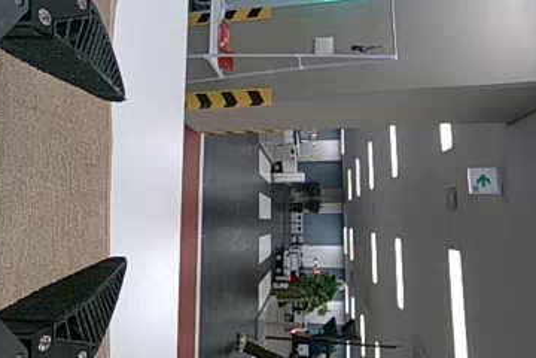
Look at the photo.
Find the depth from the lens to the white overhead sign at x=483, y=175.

That's 275.4 cm.

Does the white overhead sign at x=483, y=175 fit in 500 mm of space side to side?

yes

